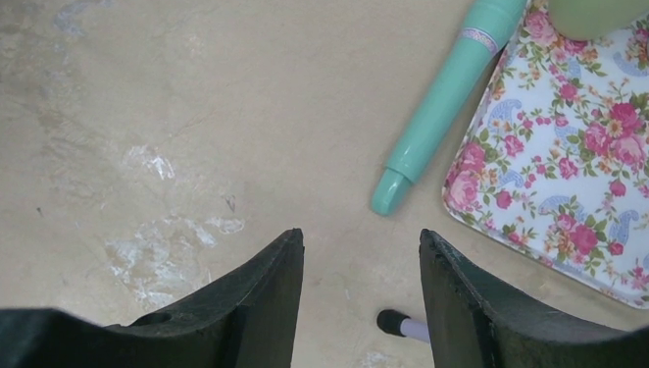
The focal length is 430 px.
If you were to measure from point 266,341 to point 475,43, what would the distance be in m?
0.33

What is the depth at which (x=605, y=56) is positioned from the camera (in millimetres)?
379

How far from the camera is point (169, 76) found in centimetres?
39.2

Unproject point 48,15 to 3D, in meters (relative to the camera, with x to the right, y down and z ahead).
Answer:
(-0.246, -0.151, 0.404)

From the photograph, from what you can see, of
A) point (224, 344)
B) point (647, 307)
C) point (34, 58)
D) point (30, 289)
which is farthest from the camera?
point (34, 58)

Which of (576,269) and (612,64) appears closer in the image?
(576,269)

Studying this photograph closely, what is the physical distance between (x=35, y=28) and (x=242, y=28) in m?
0.18

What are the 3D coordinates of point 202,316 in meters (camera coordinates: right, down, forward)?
(-0.021, 0.023, 0.077)

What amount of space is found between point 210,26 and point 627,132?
39.6cm

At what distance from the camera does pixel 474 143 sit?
37.1cm

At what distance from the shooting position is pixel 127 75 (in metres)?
0.39

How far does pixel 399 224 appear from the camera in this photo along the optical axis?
1.198 feet

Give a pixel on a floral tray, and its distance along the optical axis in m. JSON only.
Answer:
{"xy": [578, 191], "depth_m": 0.360}

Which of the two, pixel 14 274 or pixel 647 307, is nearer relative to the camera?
pixel 647 307

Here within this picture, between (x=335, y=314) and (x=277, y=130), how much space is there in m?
0.17

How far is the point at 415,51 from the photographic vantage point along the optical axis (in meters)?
0.39

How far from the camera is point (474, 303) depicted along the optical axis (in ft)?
0.26

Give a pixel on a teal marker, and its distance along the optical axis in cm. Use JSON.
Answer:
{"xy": [451, 83], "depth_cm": 34.9}

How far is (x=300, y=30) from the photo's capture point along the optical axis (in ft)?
1.29
